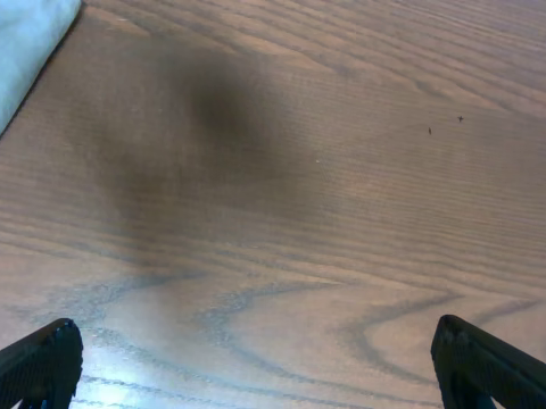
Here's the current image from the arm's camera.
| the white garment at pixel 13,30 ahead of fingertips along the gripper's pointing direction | 20.1cm. |
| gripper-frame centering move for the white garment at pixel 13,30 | Left: 15.9cm / up: 7.0cm. |
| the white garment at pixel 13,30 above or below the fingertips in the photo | Above. |
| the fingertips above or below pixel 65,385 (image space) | Above. |
